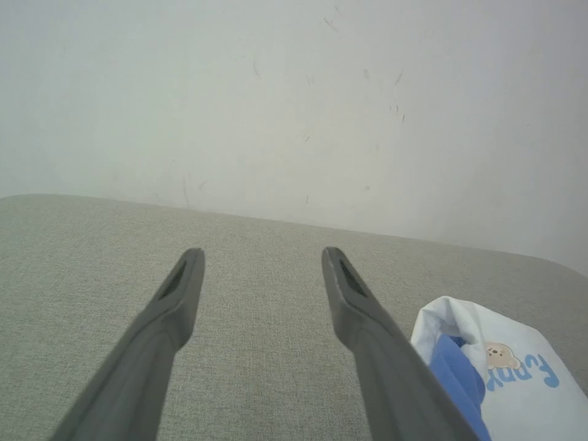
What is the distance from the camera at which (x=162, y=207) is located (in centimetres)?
47.6

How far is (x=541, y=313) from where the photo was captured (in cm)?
37.7

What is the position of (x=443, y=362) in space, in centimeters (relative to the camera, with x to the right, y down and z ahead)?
(9.6, 9.2, 20.2)

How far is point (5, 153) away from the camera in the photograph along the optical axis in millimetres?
527

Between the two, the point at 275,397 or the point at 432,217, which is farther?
the point at 432,217

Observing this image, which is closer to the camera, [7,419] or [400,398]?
[400,398]

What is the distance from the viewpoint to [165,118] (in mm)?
541

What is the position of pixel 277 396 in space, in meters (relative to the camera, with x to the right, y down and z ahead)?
(-0.013, 0.129, 0.222)

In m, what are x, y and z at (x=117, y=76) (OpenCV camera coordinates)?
(-0.307, -0.250, 0.493)

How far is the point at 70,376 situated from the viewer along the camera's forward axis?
199 mm

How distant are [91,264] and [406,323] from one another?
1.108 feet

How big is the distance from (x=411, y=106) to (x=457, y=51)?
0.118 metres

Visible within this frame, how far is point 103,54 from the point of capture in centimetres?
47.2

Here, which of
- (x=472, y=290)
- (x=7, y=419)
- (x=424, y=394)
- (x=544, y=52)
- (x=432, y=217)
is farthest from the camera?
(x=432, y=217)

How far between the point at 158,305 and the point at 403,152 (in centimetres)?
64.0

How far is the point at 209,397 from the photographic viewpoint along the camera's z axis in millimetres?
209

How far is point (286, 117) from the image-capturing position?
569 mm

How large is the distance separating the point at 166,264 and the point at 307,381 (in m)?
0.197

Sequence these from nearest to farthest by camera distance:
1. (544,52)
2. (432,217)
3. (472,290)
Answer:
(472,290) < (544,52) < (432,217)

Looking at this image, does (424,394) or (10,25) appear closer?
(424,394)

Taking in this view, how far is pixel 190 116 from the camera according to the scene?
1.787 feet

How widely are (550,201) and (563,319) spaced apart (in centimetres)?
49.6

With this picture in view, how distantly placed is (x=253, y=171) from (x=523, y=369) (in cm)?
51.2
